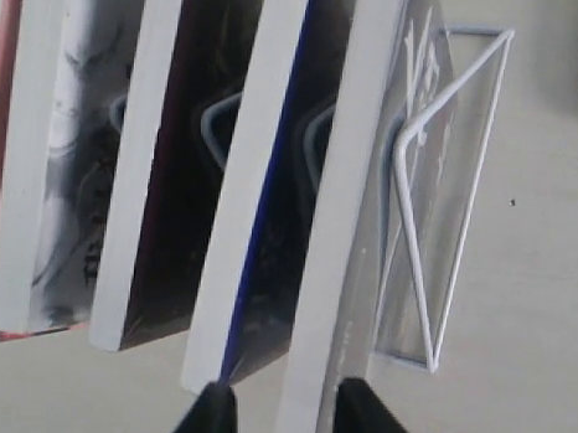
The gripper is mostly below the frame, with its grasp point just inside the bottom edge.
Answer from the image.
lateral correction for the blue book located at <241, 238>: left
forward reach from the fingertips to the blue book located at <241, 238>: 2 in
